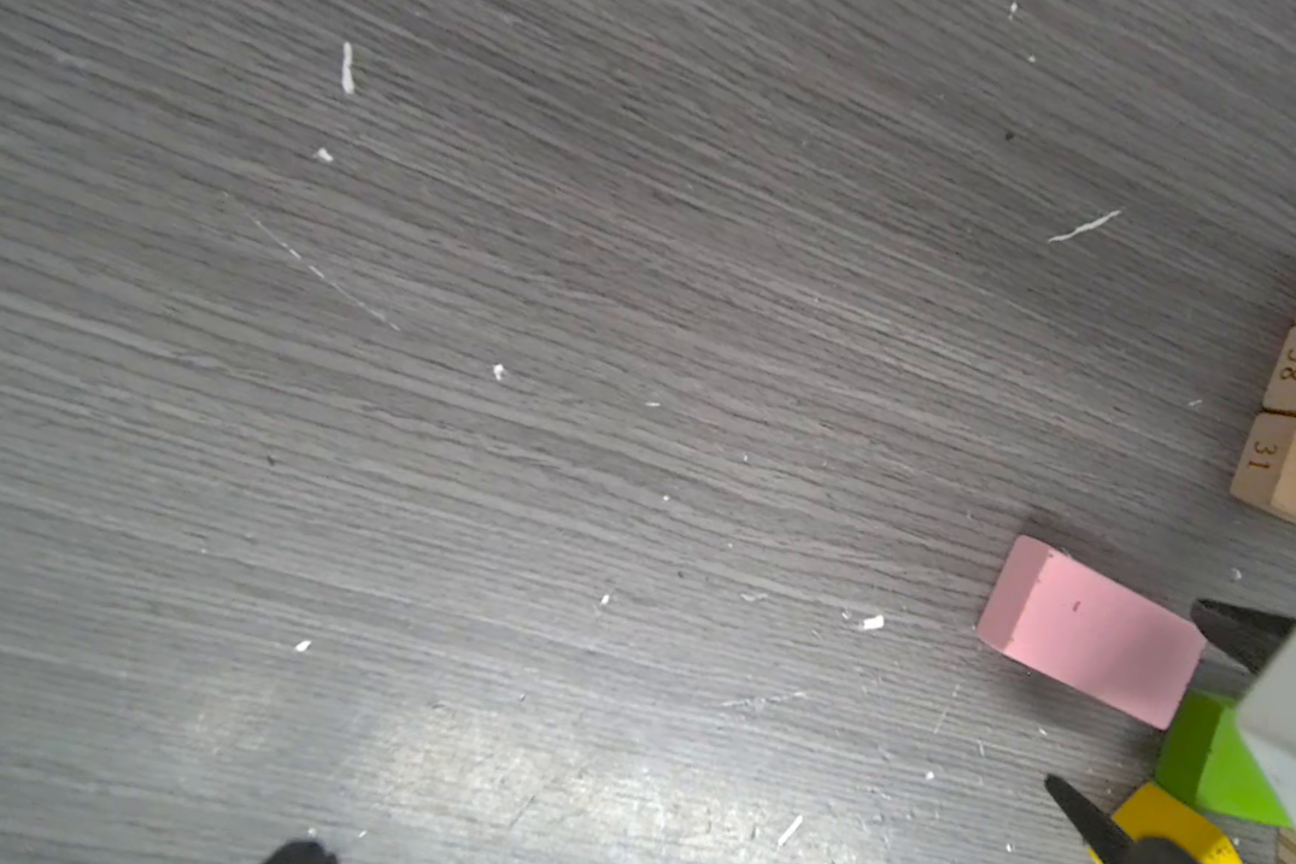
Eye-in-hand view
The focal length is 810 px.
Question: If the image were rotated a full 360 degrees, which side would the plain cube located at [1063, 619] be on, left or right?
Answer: right

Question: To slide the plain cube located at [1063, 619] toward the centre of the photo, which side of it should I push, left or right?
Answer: right

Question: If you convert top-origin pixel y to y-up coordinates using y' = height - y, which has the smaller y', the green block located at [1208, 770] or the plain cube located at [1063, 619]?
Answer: the green block

